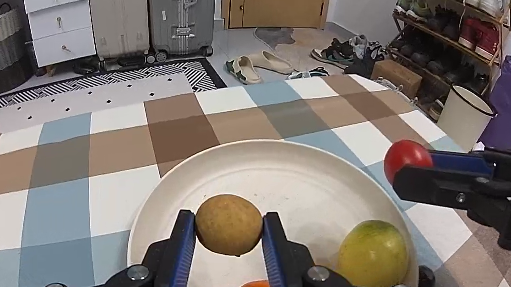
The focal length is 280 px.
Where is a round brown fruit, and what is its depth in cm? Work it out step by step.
Position in the image: (229, 230)
Edges: (224, 255), (232, 194)
Size in the image = √((232 - 224)² + (255 - 194)²) = 62 px
Real size ≈ 2.6 cm
Depth = focal length × real size / size in the image = 280 × 2.6 / 62 = 11.7 cm
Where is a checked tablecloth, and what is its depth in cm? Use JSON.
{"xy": [53, 181], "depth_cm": 22.7}
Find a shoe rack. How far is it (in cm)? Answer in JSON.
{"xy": [449, 2], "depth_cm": 100.0}
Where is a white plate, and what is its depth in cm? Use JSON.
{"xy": [282, 181], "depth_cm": 23.8}
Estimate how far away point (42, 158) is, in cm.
24.8
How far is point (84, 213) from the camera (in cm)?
20.5
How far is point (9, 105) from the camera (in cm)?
110.9
